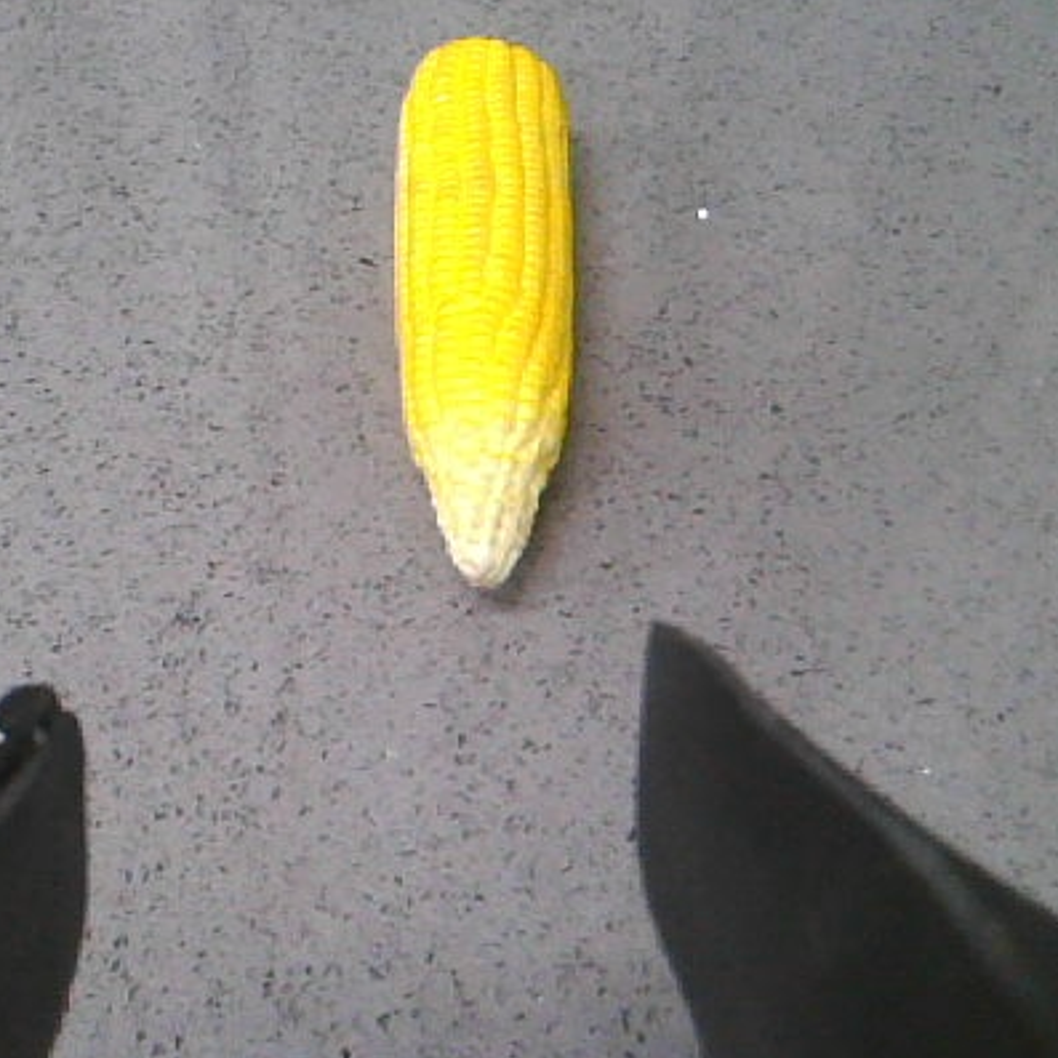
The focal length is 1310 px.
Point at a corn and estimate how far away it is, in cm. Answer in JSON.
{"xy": [486, 123], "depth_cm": 36.7}
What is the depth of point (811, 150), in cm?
43.0
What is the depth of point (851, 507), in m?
0.335
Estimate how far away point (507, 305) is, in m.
0.325
